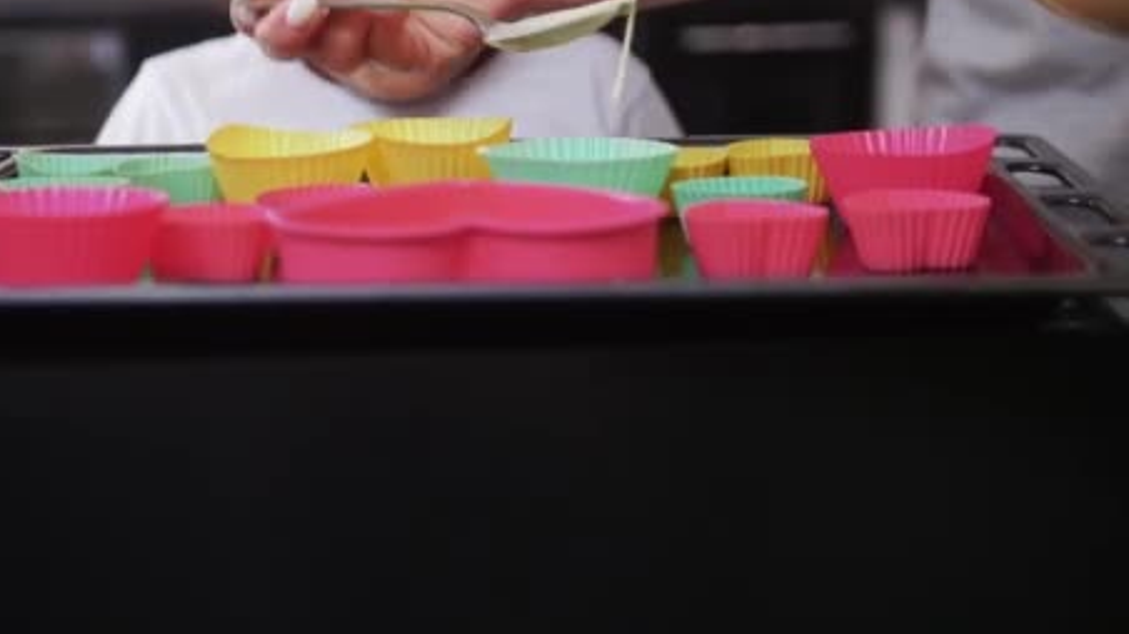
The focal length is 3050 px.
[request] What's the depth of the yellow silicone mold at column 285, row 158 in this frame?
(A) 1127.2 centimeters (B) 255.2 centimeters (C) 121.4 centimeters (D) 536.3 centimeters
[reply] (C) 121.4 centimeters
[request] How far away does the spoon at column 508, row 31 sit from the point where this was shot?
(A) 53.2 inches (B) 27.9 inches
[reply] (A) 53.2 inches
